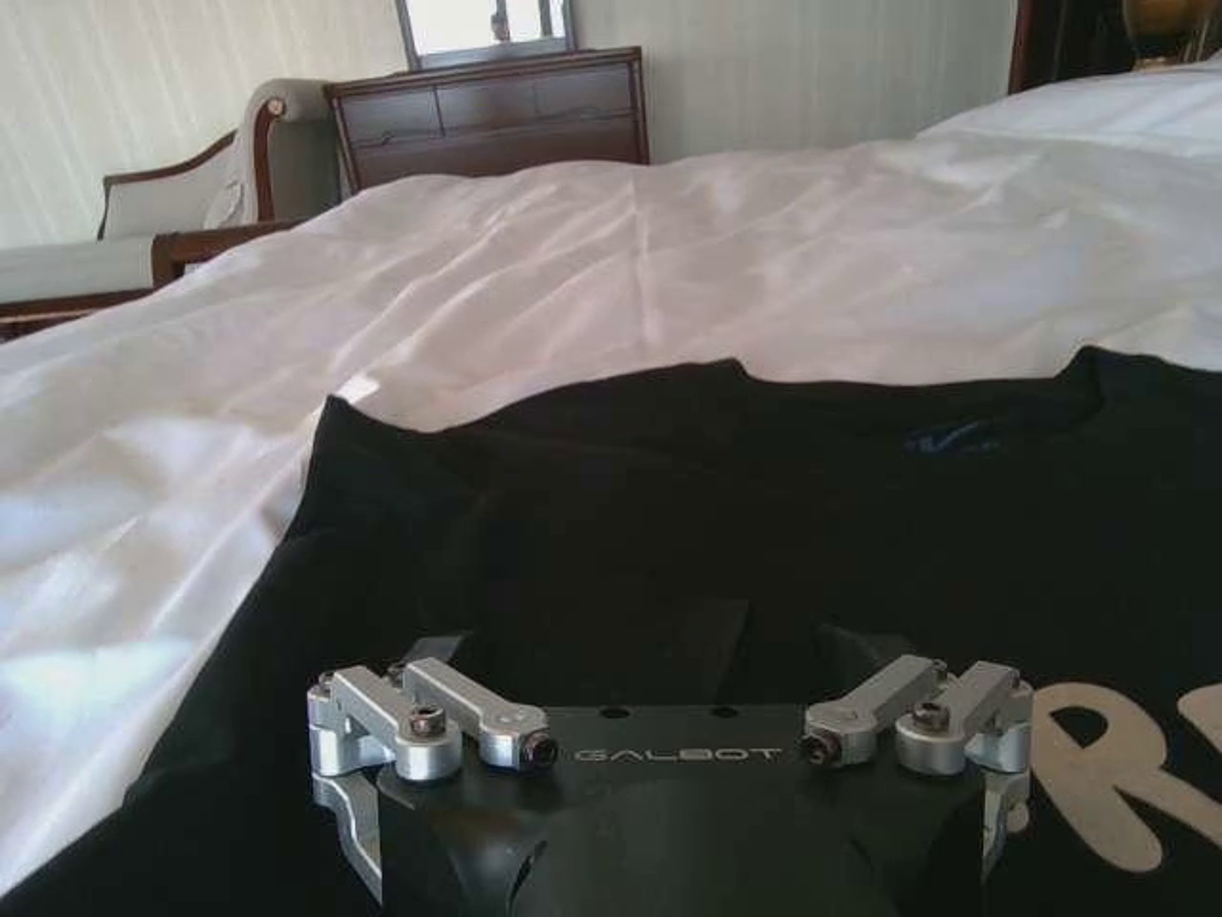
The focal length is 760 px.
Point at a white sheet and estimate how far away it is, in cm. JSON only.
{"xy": [1003, 239], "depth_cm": 54.7}
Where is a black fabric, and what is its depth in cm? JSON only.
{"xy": [652, 535], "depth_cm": 24.3}
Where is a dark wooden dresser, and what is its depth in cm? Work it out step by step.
Location: (506, 115)
Opposite edges: (340, 132), (644, 104)
Apparent span = sqrt((644 - 340)^2 + (132 - 104)^2) = 305 px
Actual span ≈ 108.6 cm
Depth = focal length * actual span / apparent span = 760 * 108.6 / 305 = 270.6 cm
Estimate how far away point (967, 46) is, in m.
2.975
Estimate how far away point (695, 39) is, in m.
2.946
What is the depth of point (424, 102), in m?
2.631
